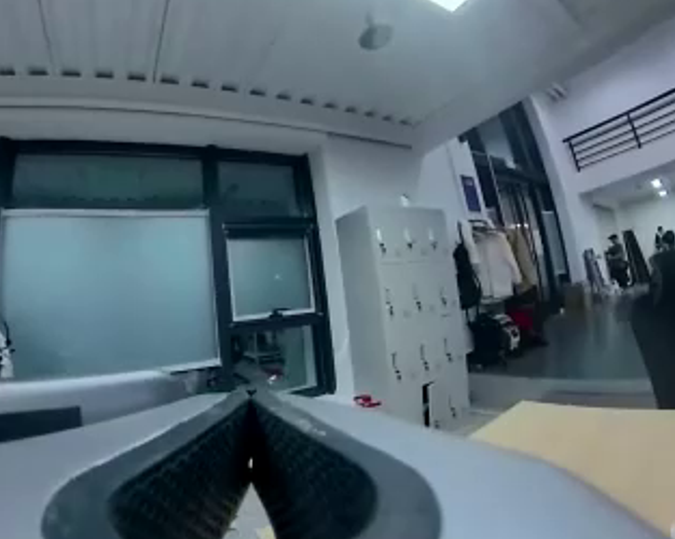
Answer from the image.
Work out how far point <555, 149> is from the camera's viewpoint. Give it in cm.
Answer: Approximately 589.2cm
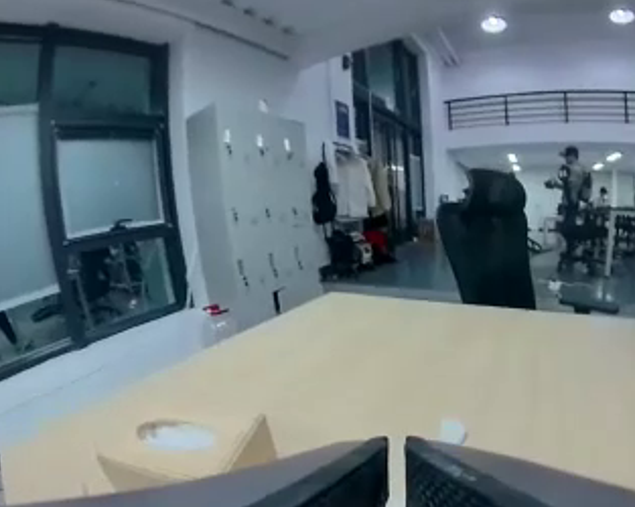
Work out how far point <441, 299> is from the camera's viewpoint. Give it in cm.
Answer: Approximately 242.6cm
